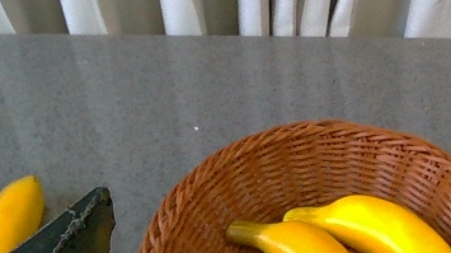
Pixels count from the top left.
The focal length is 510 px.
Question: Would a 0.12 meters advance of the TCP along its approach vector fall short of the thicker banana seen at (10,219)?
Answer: Yep

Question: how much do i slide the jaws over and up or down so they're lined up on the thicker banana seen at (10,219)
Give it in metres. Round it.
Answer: Left 0.20 meters; down 0.19 meters

